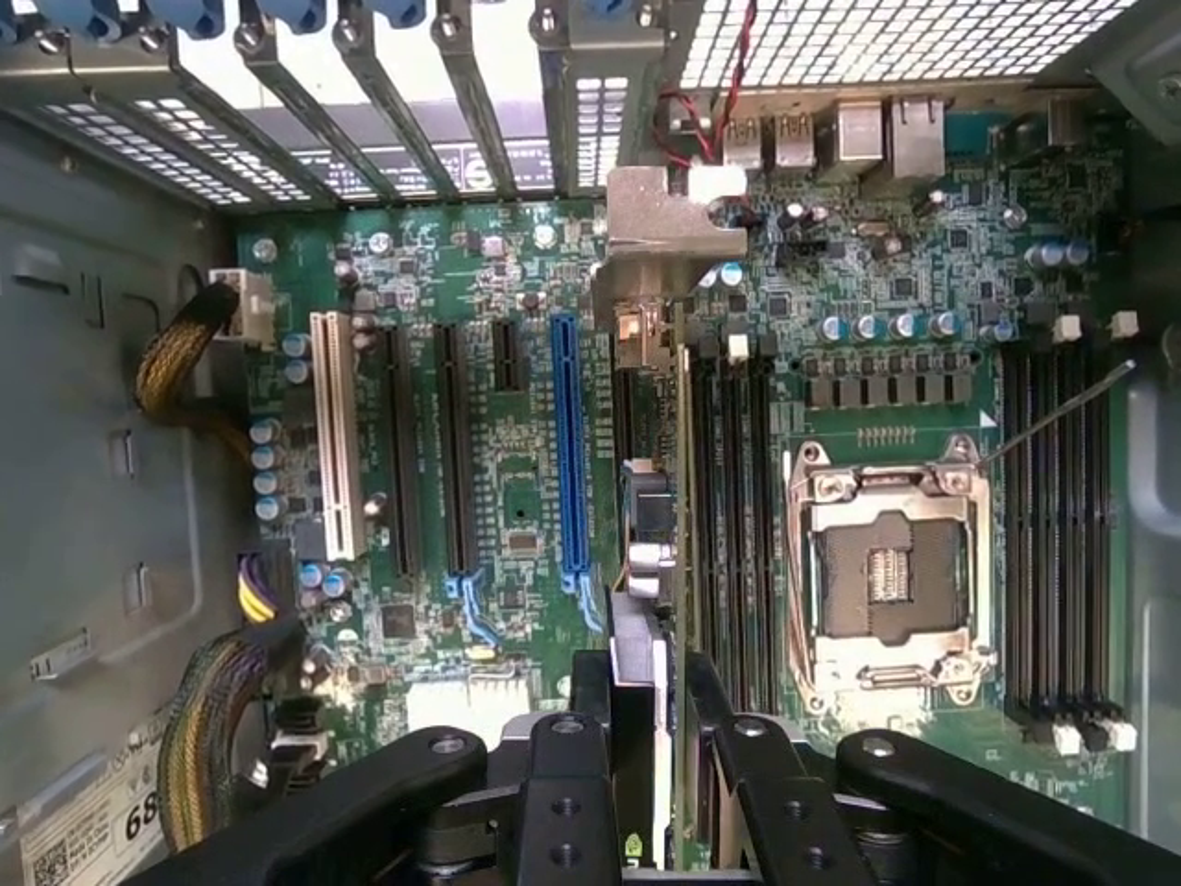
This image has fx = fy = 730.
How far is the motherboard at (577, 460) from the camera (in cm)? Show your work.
True span ≈ 30.9 cm
Edges: (255, 456), (1113, 469)
Span in the image = √((1113 - 255)² + (469 - 456)²) = 858 px
Distance = focal length · true span / span in the image = 730 · 30.9 / 858 = 26.3 cm
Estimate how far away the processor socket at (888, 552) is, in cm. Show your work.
True span ≈ 8.2 cm
Edges: (887, 466), (892, 687)
Span in the image = √((892 - 887)² + (687 - 466)²) = 221 px
Distance = focal length · true span / span in the image = 730 · 8.2 / 221 = 27.1 cm
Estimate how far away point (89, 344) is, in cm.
19.1
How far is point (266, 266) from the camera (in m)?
0.257
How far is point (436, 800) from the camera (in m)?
0.100
